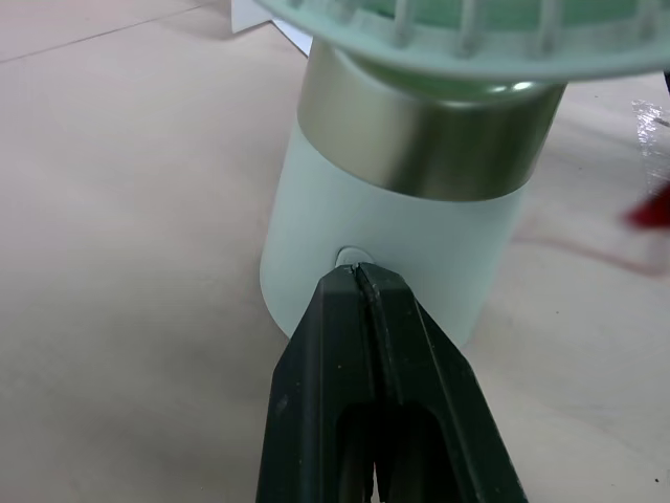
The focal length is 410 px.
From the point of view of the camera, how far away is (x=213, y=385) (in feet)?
0.362

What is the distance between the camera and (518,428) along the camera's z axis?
0.380 ft

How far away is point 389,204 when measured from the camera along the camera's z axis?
9.2 centimetres

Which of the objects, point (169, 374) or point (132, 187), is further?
point (132, 187)

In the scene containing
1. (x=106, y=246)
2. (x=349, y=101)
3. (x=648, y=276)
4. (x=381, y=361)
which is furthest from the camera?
(x=648, y=276)

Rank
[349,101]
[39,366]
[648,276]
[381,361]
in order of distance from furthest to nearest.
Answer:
[648,276], [39,366], [349,101], [381,361]

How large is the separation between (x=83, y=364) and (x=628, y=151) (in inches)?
13.15

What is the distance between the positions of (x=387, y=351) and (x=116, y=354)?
86mm

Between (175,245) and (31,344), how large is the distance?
0.051 meters

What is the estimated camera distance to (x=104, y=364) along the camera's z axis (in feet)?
0.362

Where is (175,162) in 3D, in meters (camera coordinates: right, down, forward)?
(-0.071, -0.039, 0.181)

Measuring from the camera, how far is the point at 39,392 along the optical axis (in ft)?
0.338

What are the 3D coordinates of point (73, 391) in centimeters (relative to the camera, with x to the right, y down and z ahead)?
(-6.7, 3.6, 10.4)

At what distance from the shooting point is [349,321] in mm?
69

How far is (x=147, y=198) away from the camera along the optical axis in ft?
0.529

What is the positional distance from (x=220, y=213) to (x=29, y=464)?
0.319ft

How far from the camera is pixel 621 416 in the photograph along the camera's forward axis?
125mm

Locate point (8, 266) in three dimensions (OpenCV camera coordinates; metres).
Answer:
(-0.104, 0.005, 0.128)

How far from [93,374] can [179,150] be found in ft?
0.372

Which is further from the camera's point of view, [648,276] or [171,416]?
[648,276]

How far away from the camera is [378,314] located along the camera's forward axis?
0.072m

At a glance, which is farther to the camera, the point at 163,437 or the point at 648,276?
the point at 648,276

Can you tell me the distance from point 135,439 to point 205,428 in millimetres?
16
